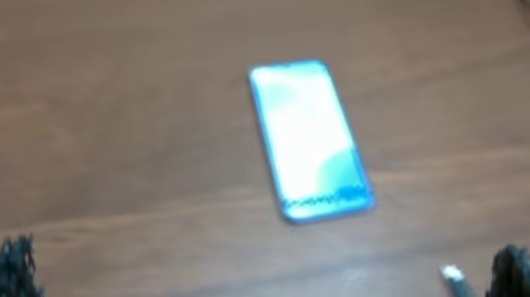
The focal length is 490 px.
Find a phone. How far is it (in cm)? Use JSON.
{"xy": [322, 186], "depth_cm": 40.8}
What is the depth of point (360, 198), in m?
0.405
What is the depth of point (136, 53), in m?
0.485
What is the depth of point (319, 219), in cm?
39.5
